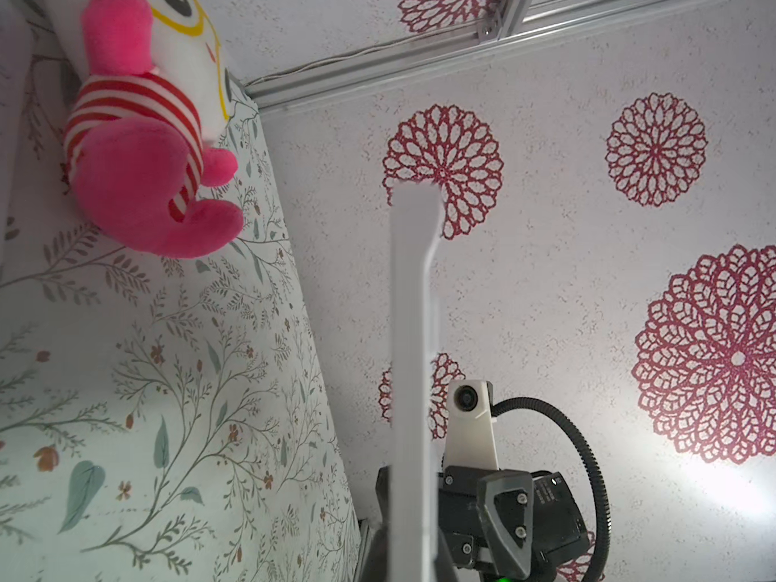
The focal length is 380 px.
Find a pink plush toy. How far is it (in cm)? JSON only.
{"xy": [138, 158], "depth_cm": 20.5}
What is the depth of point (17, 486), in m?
0.157
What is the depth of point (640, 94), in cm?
62.0
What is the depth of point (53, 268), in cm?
19.1
